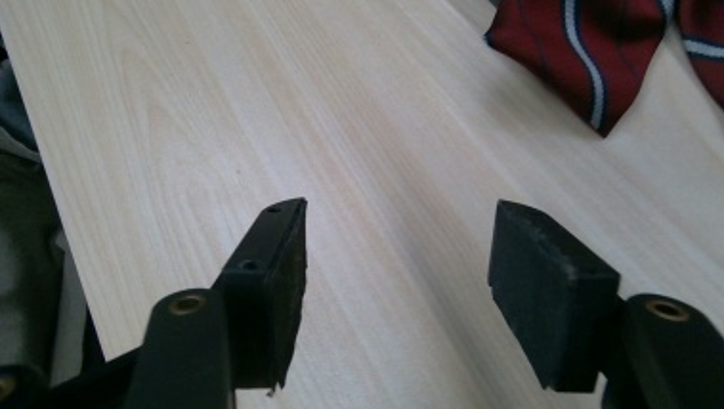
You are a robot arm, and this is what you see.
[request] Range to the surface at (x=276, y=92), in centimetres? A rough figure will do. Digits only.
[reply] 20
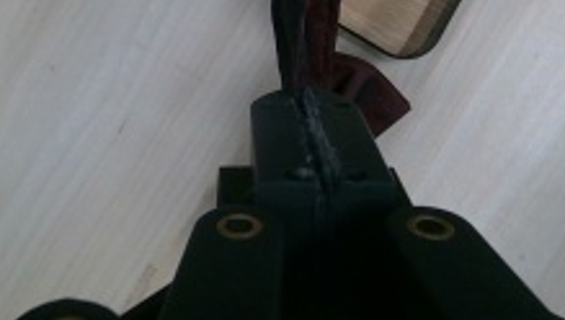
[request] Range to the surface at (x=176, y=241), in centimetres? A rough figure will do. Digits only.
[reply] 32
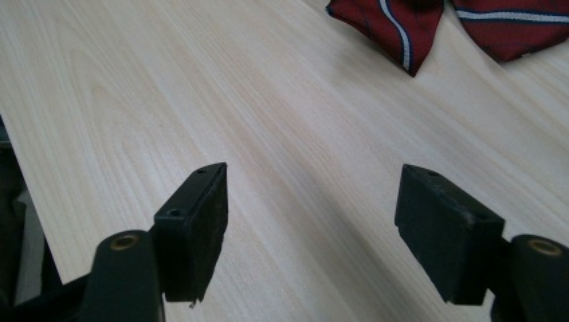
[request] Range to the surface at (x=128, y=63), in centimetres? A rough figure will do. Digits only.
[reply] 20
